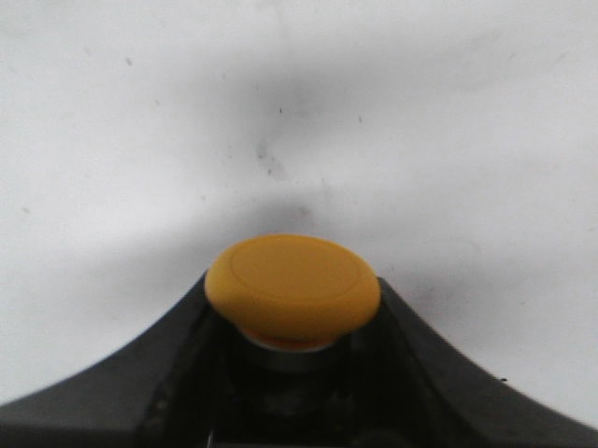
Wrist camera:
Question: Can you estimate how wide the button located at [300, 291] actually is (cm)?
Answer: 3.8 centimetres

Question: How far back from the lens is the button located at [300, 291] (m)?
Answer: 0.096 metres

